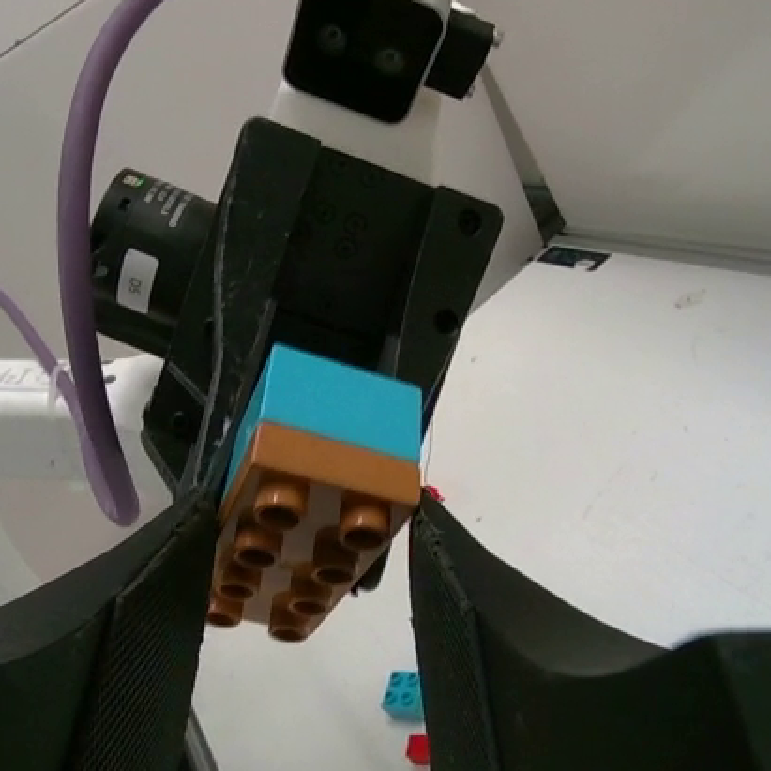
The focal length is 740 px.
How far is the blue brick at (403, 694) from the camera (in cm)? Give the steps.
True size ≈ 3.5 cm
Edge pixels: (403, 672), (403, 719)
Size in pixels = 719 − 672 = 47 px
Depth = focal length × true size ÷ size in pixels = 740 × 3.5 ÷ 47 = 55.1 cm
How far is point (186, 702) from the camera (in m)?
0.121
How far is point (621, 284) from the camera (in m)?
0.842
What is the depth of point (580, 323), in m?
0.830
